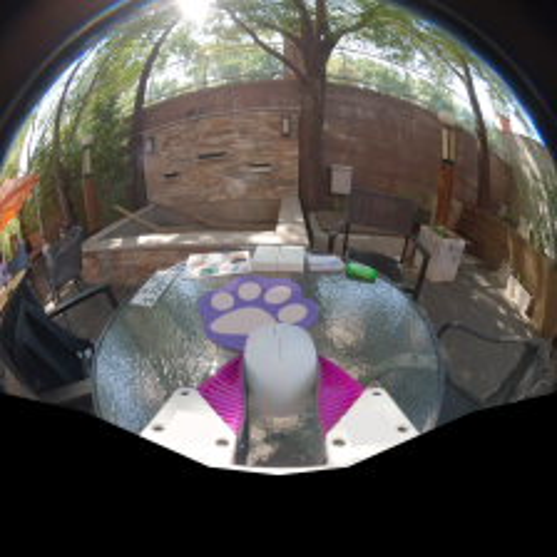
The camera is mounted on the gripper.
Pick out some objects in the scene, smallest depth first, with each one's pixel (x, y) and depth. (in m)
purple paw mouse pad: [227, 314], 0.469 m
white paper card: [157, 284], 0.564 m
green packet: [354, 269], 0.605 m
black patio chair: [381, 212], 1.345 m
white planter box: [446, 254], 1.743 m

